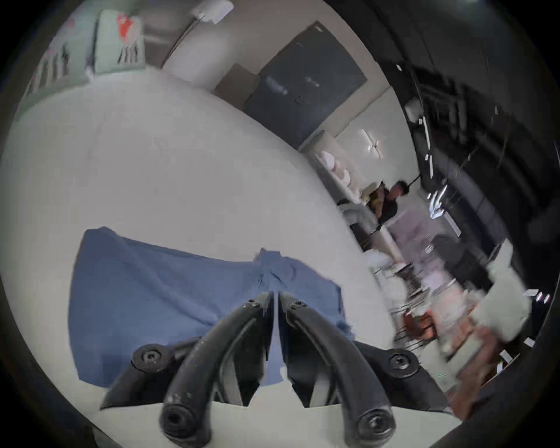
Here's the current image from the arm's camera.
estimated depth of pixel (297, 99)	2264 mm
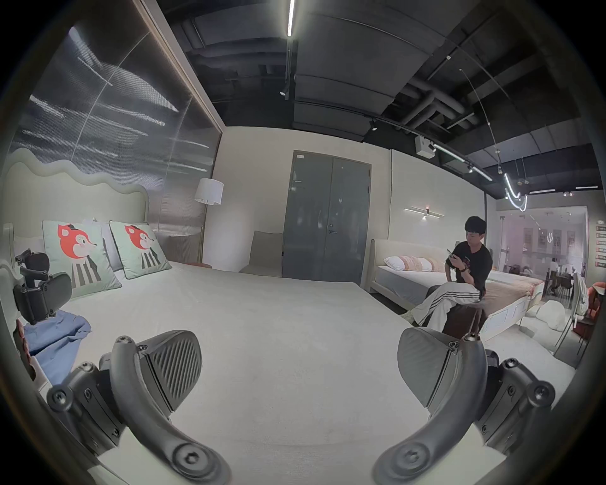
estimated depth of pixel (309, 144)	2885 mm
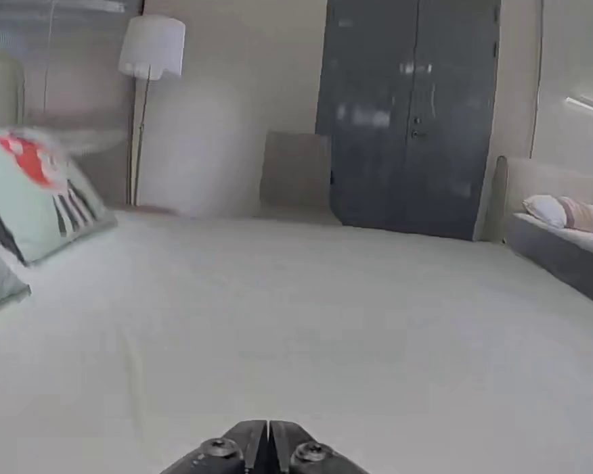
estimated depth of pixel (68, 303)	582 mm
